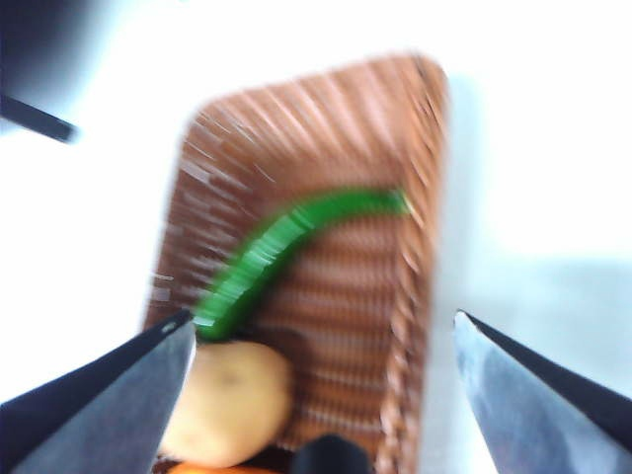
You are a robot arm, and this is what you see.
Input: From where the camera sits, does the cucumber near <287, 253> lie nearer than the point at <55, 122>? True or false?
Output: true
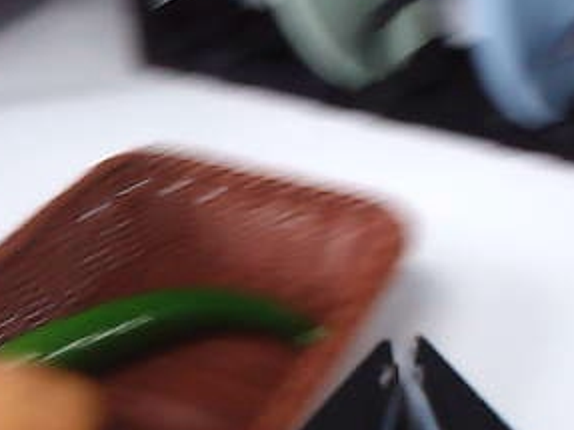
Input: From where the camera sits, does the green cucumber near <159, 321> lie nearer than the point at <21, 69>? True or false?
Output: true
